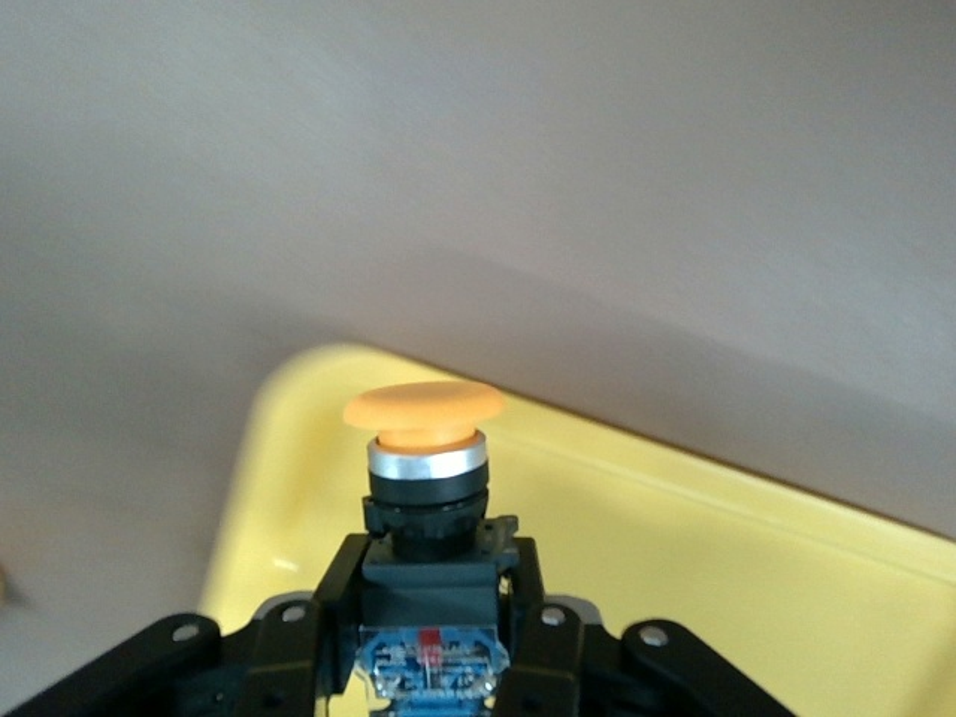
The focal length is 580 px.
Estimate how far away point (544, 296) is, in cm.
22.0
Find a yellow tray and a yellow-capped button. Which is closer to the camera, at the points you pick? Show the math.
Yellow tray: pixel (828, 598), depth ≈ 24.5 cm
Yellow-capped button: pixel (429, 417), depth ≈ 13.5 cm
Depths: 13.5 < 24.5
Answer: yellow-capped button
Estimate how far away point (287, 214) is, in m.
0.21
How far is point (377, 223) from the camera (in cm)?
21.6
